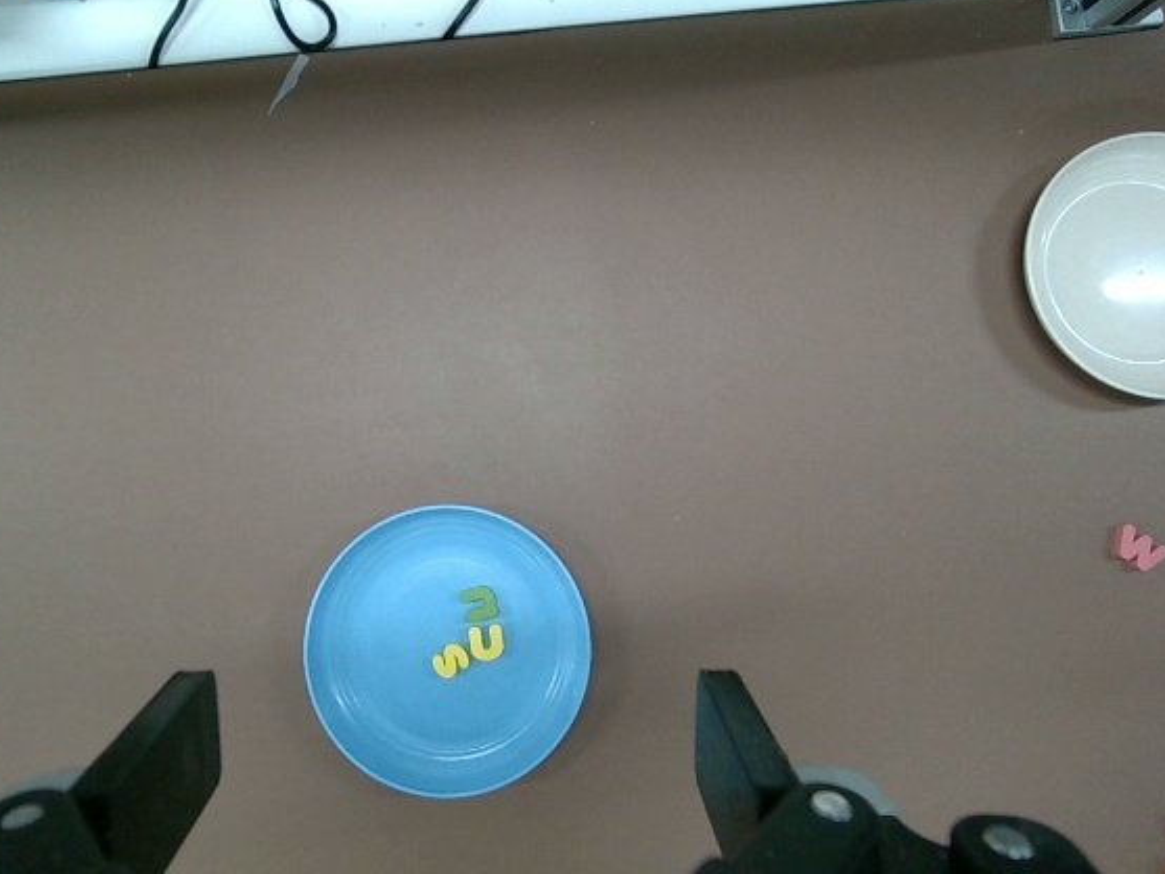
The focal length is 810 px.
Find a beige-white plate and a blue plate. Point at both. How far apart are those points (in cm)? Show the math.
Beige-white plate: at (1101, 226), depth ≈ 60.6 cm
Blue plate: at (446, 634), depth ≈ 57.7 cm
Difference in the image plane ≈ 57.4 cm
Depth difference = 60.6 - 57.7 = 2.9 cm
Total distance = sqrt(difference in the image plane^2 + depth difference^2) = sqrt(57.4^2 + 2.9^2) = 57.5 cm
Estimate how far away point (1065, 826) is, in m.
0.565
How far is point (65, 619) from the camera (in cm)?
58.8
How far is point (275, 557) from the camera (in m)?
0.592
